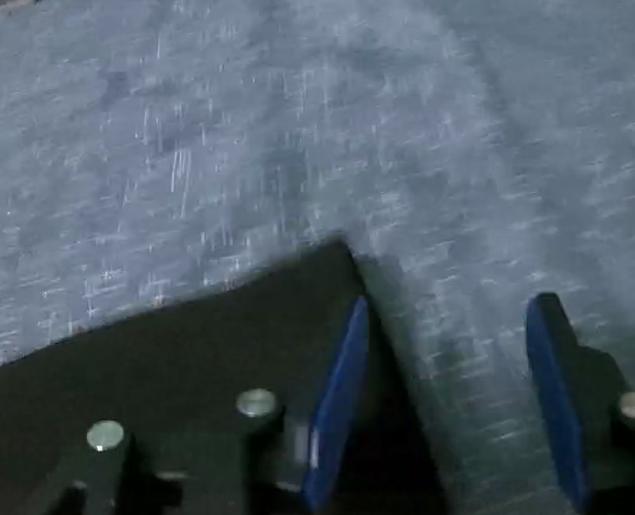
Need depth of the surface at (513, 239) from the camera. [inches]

8.0 inches

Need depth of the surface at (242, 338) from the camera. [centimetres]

19.0 centimetres

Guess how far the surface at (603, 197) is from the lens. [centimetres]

20.1 centimetres

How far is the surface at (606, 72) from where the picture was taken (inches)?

9.1 inches

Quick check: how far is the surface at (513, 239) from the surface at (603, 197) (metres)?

0.049 metres

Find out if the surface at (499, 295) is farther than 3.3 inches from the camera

yes

